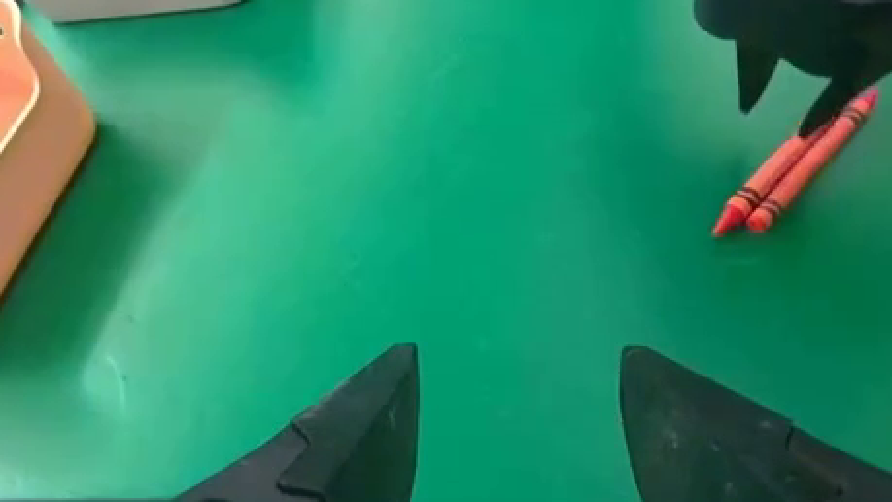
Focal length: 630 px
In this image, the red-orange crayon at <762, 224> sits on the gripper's right.
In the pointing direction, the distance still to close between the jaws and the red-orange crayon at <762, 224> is 15 centimetres.
